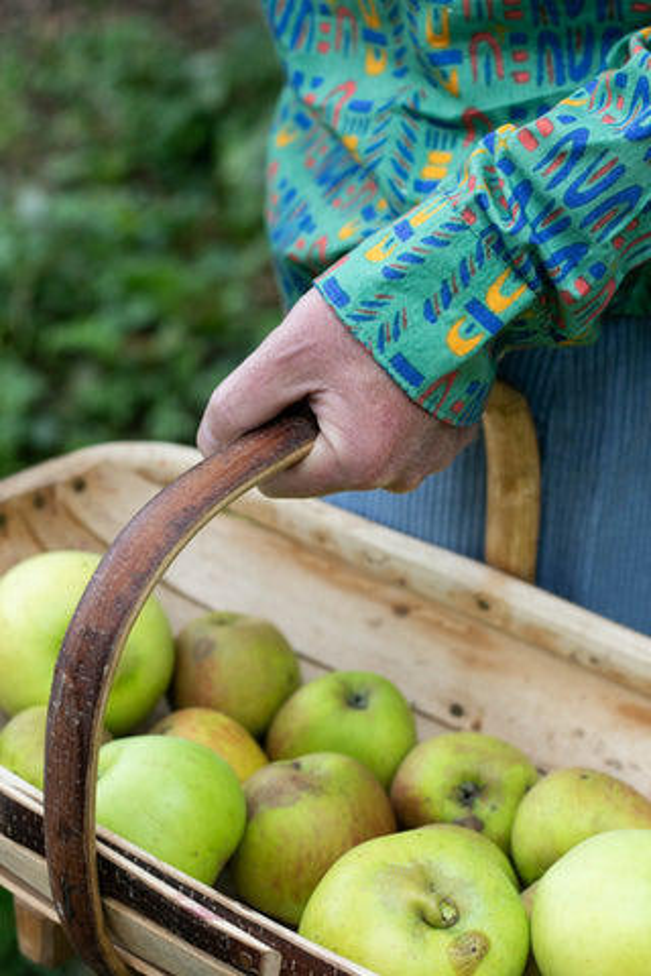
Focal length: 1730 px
What is the maximum extent of the green apple near [304, 828], in cm? No need to be exact.
7cm

